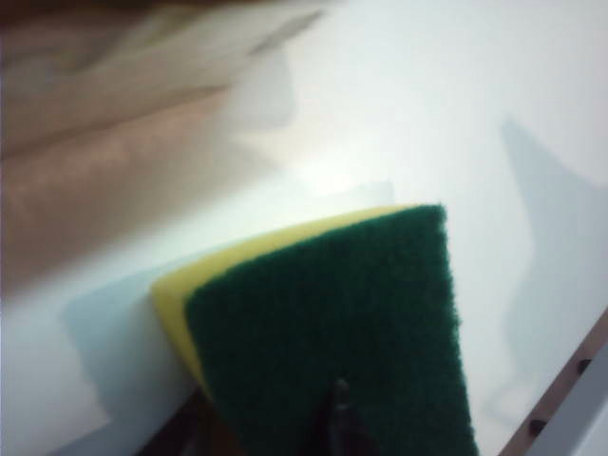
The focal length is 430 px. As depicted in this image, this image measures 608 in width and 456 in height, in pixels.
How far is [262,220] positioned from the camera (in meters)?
0.110

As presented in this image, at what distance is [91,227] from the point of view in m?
0.089

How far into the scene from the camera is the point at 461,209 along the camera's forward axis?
15.5cm

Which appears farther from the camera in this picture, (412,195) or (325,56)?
(412,195)

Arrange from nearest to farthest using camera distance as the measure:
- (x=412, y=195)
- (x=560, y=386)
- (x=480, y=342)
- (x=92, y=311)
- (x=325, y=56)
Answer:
(x=92, y=311) < (x=325, y=56) < (x=412, y=195) < (x=480, y=342) < (x=560, y=386)

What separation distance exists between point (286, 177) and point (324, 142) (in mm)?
16

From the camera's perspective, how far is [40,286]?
0.276 ft

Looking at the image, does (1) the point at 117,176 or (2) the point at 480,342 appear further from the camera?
(2) the point at 480,342

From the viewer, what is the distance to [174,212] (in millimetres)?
98

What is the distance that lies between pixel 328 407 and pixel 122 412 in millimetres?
44

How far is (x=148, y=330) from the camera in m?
0.095

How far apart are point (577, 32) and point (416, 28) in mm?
110

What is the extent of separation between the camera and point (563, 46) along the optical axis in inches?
7.60

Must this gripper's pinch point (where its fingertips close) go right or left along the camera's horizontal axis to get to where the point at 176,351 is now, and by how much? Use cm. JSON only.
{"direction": "left", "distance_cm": 2.2}

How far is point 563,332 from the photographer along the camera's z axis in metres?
0.196

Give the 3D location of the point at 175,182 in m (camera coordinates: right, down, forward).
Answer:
(-0.031, -0.011, 0.098)

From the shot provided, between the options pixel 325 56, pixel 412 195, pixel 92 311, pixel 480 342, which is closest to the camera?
pixel 92 311

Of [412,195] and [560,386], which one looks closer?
[412,195]

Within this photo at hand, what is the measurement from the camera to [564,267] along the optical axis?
196 mm

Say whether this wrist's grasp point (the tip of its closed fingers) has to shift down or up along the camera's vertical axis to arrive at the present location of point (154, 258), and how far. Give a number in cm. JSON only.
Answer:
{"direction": "up", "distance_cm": 3.1}

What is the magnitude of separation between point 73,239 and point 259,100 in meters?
0.054

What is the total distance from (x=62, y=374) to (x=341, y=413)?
0.056 meters

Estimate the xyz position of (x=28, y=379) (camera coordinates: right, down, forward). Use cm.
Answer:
(-5.5, 2.9, 8.3)

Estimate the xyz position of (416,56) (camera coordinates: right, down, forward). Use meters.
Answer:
(0.034, -0.056, 0.141)

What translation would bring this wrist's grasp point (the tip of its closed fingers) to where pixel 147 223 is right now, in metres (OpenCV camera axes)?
(-0.027, -0.039, 0.000)

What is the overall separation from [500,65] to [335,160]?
3.52 inches

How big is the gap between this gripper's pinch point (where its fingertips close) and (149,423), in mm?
27
